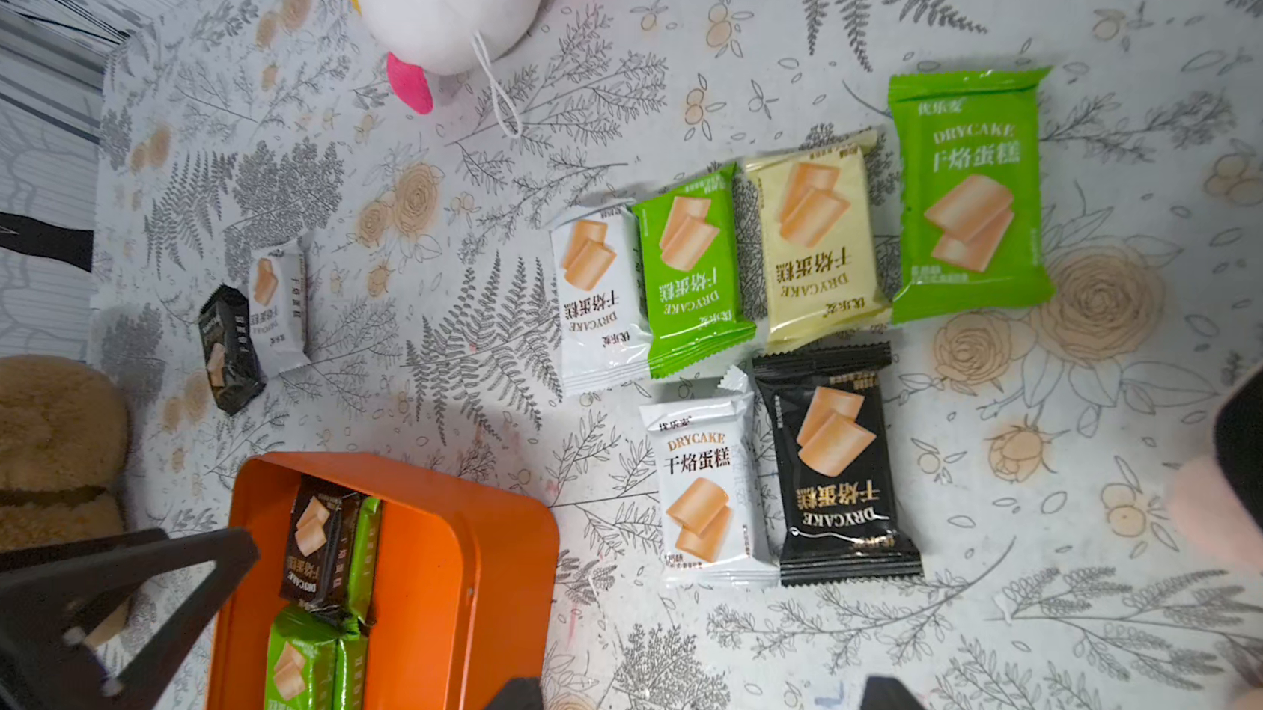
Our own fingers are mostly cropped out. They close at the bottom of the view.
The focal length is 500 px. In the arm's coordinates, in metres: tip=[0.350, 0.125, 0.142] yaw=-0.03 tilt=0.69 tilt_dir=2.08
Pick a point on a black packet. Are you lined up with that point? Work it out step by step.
Black packet: at (845, 541)
Going straight down, the gripper lands at: (817, 587)
Gap right in the picture ≈ 0.011 m
Gap up in the picture ≈ 0.017 m
Picture right, in the arm's axes = (cos(yaw), sin(yaw)) = (cos(-0.03), sin(-0.03)) = (1.000, -0.030)
Picture up, in the arm's axes = (-sin(yaw), cos(yaw)) = (0.030, 1.000)
Move = gap right × picture right + gap up × picture up = 0.011 × (1.000, -0.030) + 0.017 × (0.030, 1.000) = (0.012, 0.017) m
Target = tip + move = (0.350, 0.125) + (0.012, 0.017) = (0.362, 0.142) m
Length of the move = √(0.012² + 0.017²) = 0.021 m
Lined up (within 0.02 m)? 0.021 ≥ 0.02, so no
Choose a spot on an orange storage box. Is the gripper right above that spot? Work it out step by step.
Orange storage box: at (466, 538)
Going straight down, the gripper lands at: (817, 587)
Gap right in the picture ≈ -0.142 m
Gap up in the picture ≈ 0.015 m
Picture right, in the arm's axes = (cos(yaw), sin(yaw)) = (cos(-0.03), sin(-0.03)) = (1.000, -0.030)
Picture up, in the arm's axes = (-sin(yaw), cos(yaw)) = (0.030, 1.000)
Move = gap right × picture right + gap up × picture up = -0.142 × (1.000, -0.030) + 0.015 × (0.030, 1.000) = (-0.142, 0.019) m
Target = tip + move = (0.350, 0.125) + (-0.142, 0.019) = (0.208, 0.144) m
Length of the move = √((-0.142)² + 0.019²) = 0.143 m
Lined up (within 0.02 m)? 0.143 ≥ 0.02, so no
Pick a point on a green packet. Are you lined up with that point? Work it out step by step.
Green packet: at (965, 117)
Going straight down, the gripper lands at: (817, 587)
Gap right in the picture ≈ 0.058 m
Gap up in the picture ≈ 0.161 m
Picture right, in the arm's axes = (cos(yaw), sin(yaw)) = (cos(-0.03), sin(-0.03)) = (1.000, -0.030)
Picture up, in the arm's axes = (-sin(yaw), cos(yaw)) = (0.030, 1.000)
Move = gap right × picture right + gap up × picture up = 0.058 × (1.000, -0.030) + 0.161 × (0.030, 1.000) = (0.063, 0.159) m
Target = tip + move = (0.350, 0.125) + (0.063, 0.159) = (0.413, 0.284) m
Length of the move = √(0.063² + 0.159²) = 0.171 m
Lined up (within 0.02 m)? 0.171 ≥ 0.02, so no
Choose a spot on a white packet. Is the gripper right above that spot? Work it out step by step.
White packet: at (596, 242)
Going straight down, the gripper lands at: (817, 587)
Gap right in the picture ≈ -0.101 m
Gap up in the picture ≈ 0.145 m
Picture right, in the arm's axes = (cos(yaw), sin(yaw)) = (cos(-0.03), sin(-0.03)) = (1.000, -0.030)
Picture up, in the arm's axes = (-sin(yaw), cos(yaw)) = (0.030, 1.000)
Move = gap right × picture right + gap up × picture up = -0.101 × (1.000, -0.030) + 0.145 × (0.030, 1.000) = (-0.097, 0.148) m
Target = tip + move = (0.350, 0.125) + (-0.097, 0.148) = (0.253, 0.273) m
Length of the move = √((-0.097)² + 0.148²) = 0.177 m
Lined up (within 0.02 m)? 0.177 ≥ 0.02, so no
